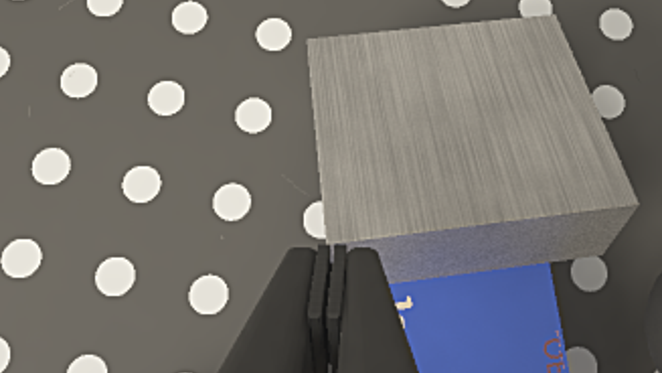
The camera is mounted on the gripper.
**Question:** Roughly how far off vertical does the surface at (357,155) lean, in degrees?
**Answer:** 68 deg

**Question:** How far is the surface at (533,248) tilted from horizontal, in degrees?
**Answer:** 68 deg

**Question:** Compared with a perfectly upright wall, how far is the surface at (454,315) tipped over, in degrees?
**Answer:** 90 deg

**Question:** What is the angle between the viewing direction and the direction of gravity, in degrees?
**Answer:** 9 deg

